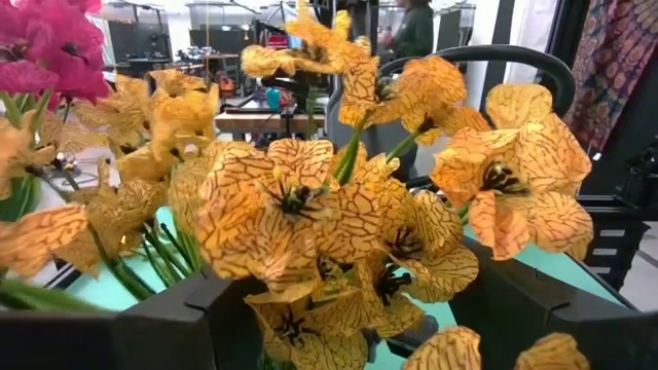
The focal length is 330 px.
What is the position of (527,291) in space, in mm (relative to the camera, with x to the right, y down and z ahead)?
(39, 21, 66)

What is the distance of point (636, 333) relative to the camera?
0.04 meters

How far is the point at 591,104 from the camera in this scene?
7.165 ft

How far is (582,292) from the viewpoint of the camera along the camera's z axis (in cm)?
6.5

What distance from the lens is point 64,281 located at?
1.432 ft

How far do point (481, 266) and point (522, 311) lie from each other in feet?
0.05

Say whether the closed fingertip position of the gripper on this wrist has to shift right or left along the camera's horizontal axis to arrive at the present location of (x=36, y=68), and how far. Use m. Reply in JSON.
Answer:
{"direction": "left", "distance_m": 0.127}

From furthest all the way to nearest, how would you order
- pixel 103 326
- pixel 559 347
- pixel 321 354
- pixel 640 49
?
pixel 640 49 → pixel 321 354 → pixel 559 347 → pixel 103 326

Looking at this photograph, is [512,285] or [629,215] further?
[629,215]

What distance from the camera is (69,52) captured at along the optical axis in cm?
13.9

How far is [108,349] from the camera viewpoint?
0.114 ft

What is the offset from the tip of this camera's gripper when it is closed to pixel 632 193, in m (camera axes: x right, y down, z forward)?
(0.585, -0.007, 0.539)

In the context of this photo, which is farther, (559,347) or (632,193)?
(632,193)

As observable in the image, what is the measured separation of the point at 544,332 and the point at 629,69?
8.698 feet

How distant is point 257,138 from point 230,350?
5.358ft

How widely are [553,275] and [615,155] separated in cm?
221.0

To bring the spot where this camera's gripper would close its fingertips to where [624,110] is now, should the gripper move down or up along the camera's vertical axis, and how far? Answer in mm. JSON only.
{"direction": "up", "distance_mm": 488}

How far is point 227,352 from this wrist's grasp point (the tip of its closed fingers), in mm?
56

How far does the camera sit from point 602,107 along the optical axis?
2.10 metres

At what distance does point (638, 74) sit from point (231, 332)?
104.19 inches

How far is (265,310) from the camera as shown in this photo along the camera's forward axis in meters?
0.08

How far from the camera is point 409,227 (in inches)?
3.47

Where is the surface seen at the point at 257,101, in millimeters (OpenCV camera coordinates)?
(-430, -503, 1942)

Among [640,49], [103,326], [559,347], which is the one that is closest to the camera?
[103,326]

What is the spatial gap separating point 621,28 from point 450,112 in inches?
107.35

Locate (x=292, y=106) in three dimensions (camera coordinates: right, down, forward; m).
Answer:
(-0.194, -0.408, 1.678)

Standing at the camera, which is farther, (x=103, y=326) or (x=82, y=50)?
(x=82, y=50)
